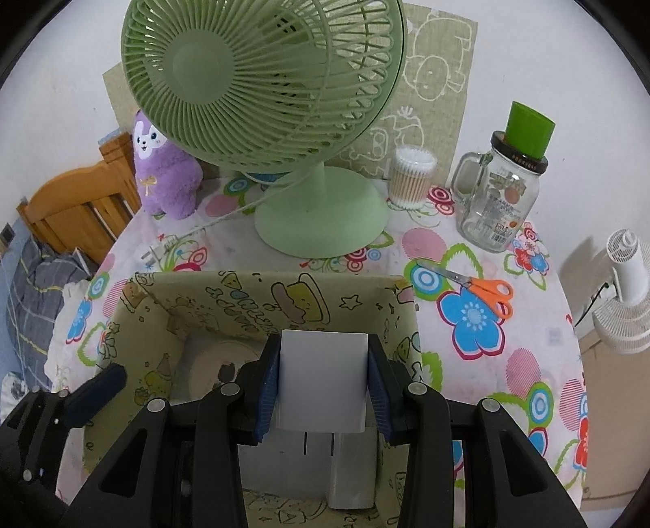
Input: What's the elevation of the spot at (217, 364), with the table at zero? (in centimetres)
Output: Its height is 1.9 cm.
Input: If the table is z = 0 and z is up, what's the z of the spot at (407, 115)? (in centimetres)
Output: Its height is 11.0 cm.
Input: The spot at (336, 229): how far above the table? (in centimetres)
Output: It's 1.5 cm up.
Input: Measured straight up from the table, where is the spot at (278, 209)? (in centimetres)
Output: Its height is 2.0 cm.
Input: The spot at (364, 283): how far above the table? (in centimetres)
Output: It's 9.6 cm up.
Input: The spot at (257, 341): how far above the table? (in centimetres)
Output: It's 2.0 cm up.
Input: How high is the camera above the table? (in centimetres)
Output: It's 21.5 cm up.
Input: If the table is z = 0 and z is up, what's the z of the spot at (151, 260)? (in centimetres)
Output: It's 0.0 cm up.
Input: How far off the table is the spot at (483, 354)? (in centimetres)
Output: It's 0.0 cm up.
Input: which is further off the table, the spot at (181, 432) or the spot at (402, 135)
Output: The spot at (181, 432) is higher.
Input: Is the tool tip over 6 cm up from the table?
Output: yes
